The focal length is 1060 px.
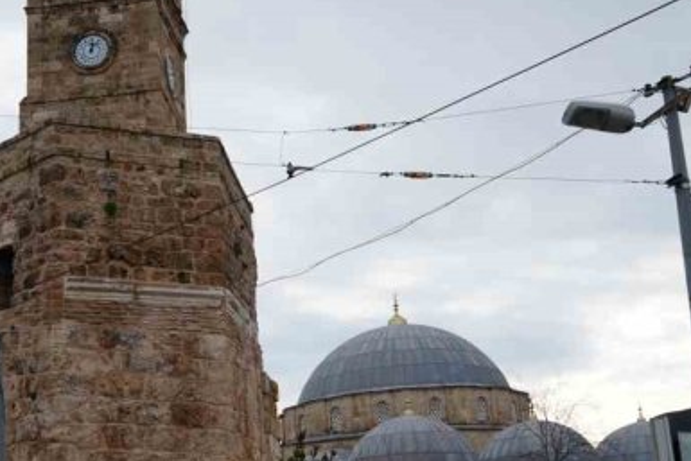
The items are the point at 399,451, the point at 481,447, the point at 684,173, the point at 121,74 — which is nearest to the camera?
the point at 684,173

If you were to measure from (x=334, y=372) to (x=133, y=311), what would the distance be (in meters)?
51.4

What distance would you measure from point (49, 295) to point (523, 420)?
47025 mm

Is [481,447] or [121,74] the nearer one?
[121,74]

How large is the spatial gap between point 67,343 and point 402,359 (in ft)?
166

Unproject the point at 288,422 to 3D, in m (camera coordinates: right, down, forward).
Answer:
(-3.84, 12.81, 69.80)

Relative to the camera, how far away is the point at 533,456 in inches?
2050

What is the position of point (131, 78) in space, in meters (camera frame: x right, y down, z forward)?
(-4.17, -2.93, 20.97)

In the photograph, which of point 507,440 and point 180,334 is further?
point 507,440

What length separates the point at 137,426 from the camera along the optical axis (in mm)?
17683

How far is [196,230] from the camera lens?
63.2 ft

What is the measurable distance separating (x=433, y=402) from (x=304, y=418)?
29.0ft

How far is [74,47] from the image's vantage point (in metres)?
21.3

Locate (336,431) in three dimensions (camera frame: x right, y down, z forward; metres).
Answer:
(-0.58, 12.65, 65.91)

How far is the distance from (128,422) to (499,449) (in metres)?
39.0

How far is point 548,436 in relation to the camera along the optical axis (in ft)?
170

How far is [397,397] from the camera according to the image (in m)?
65.1

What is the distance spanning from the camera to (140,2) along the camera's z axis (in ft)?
70.0

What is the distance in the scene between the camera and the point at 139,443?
17605 mm

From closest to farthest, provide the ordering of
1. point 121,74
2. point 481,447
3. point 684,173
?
point 684,173 → point 121,74 → point 481,447

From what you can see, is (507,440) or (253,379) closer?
(253,379)

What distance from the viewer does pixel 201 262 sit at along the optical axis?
1914cm

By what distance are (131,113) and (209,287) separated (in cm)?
411
